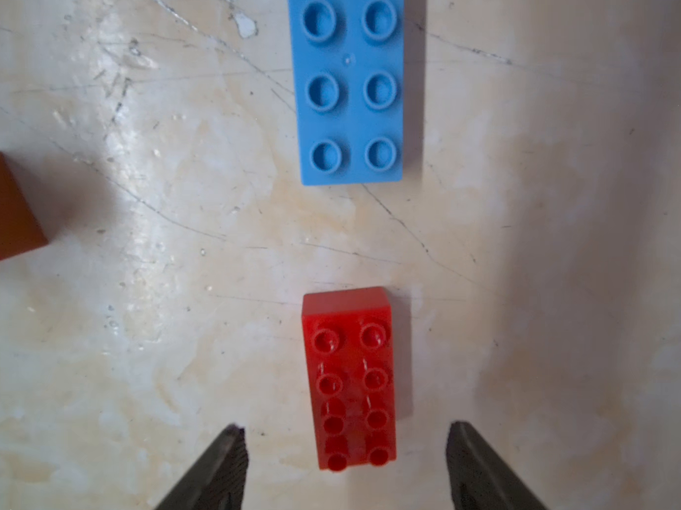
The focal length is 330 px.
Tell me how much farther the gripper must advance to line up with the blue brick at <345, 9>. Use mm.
approx. 53 mm
